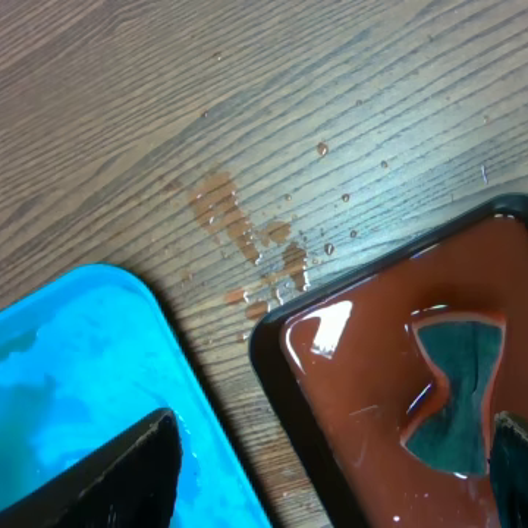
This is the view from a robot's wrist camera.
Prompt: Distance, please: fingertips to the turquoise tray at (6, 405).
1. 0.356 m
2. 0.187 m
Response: 1.

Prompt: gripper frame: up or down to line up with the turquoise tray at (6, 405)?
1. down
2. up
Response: 1.

